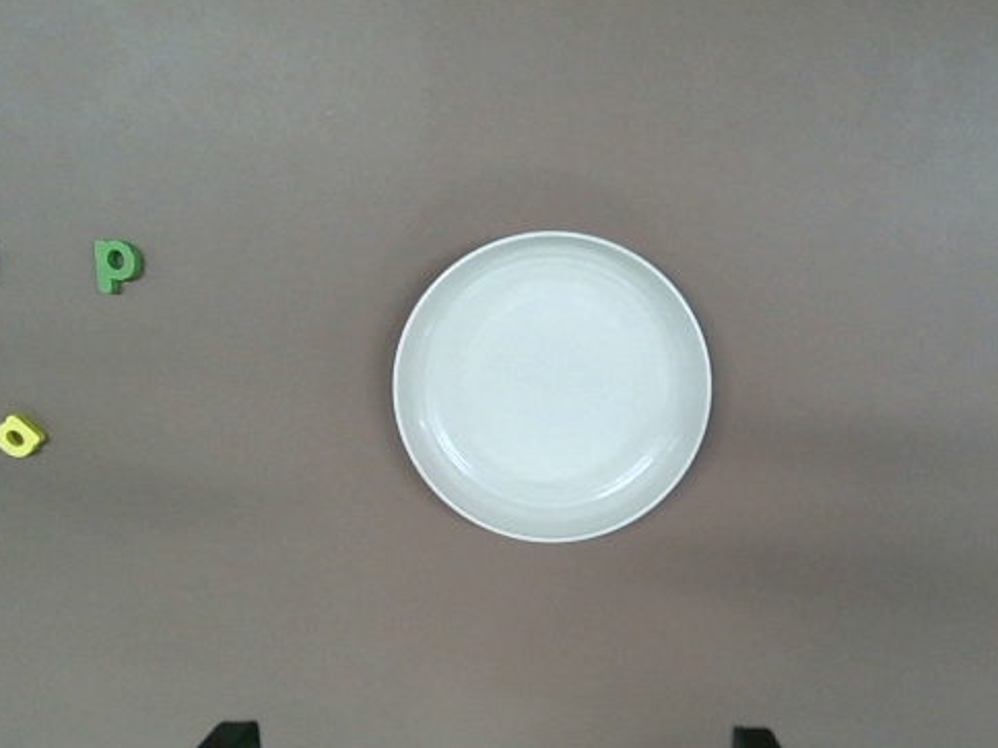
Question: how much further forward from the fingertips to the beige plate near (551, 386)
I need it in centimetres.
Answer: 36.3

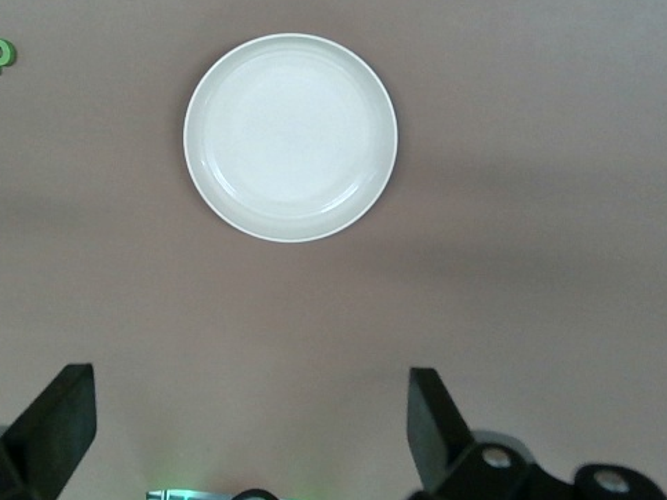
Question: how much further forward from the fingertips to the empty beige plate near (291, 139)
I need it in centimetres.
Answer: 36.1

